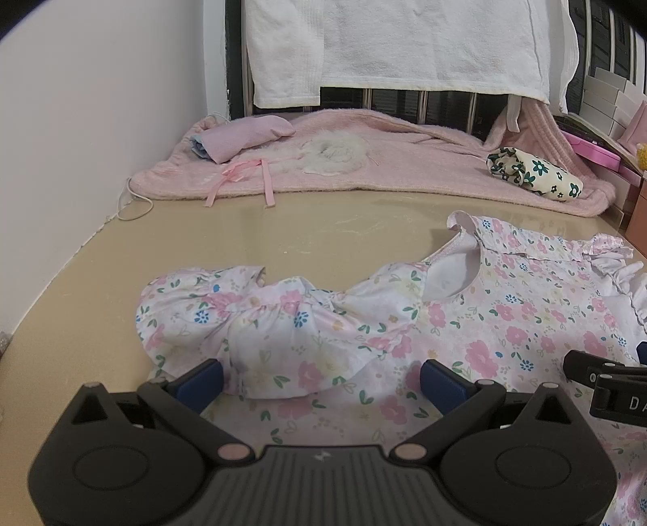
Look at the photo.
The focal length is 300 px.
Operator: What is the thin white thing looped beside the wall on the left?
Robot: It looks like a white cord or cable.
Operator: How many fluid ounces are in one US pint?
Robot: There are 16 US fluid ounces in one US pint.
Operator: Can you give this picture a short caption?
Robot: A black gripper hovers over a floral garment spread on a tan surface, with a pink cloth and a hanging white garment behind it.
Operator: What distance separates the table @ (284,239) from the spot at pixel (353,254) in cm?
Robot: 6.3 centimeters.
Operator: the spot at pixel (236,163) vs the spot at pixel (85,310), which is further away
Robot: The spot at pixel (236,163).
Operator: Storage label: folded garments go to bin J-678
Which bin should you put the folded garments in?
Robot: Bin J-678
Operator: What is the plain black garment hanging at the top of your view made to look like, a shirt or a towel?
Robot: It's white, not black, and looks like a shirt.
Operator: How far into the scene is the table @ (284,239), counting from the camera in cm?
Robot: 25.9 centimeters.
Operator: What distance separates the spot at pixel (561,223) from the camera in cm?
Robot: 32.6 centimeters.
